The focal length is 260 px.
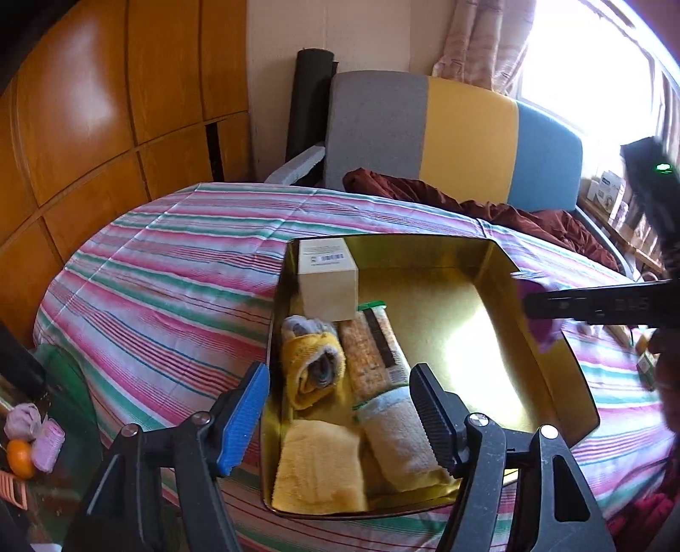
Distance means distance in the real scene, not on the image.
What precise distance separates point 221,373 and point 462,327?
0.253 metres

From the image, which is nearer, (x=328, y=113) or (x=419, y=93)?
(x=419, y=93)

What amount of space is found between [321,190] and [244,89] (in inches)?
39.89

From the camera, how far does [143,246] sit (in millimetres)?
389

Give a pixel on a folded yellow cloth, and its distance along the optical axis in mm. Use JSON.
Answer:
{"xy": [319, 463], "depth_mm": 138}

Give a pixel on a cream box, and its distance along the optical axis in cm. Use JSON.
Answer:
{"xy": [327, 288], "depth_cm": 22.1}

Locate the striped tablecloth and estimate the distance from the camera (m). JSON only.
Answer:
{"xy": [170, 263], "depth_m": 0.349}

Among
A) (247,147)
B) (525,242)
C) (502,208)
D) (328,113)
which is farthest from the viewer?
(247,147)

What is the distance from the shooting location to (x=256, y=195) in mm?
517

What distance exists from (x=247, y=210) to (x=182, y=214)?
0.534 ft

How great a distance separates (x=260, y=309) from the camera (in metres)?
0.283

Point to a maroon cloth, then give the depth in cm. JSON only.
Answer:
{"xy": [509, 211], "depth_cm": 45.6}

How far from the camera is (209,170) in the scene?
936 mm

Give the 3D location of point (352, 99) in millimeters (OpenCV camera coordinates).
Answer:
(59, -758, 793)

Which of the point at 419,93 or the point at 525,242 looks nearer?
the point at 525,242

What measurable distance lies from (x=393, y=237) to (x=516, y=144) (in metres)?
0.897

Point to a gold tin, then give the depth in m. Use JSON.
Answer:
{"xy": [425, 250], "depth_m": 0.316}

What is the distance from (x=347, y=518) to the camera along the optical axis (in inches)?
3.92

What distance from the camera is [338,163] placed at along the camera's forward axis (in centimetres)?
93.6

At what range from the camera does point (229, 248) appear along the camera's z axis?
0.368 metres

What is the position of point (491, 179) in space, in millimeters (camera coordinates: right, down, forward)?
(590, -449, 805)

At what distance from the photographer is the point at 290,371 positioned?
178mm

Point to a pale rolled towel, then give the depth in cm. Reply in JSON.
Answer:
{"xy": [400, 433], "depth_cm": 14.2}
